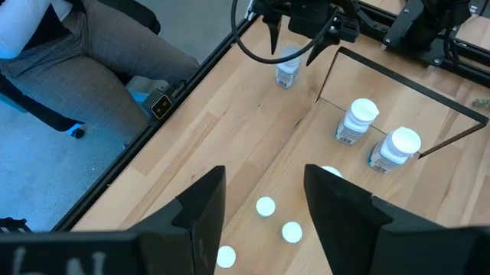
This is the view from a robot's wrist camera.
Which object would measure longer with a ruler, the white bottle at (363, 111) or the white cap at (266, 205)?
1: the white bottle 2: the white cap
1: the white bottle
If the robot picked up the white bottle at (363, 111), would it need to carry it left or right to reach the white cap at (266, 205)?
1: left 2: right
1: left
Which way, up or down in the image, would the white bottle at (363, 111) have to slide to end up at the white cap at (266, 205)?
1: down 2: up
1: down
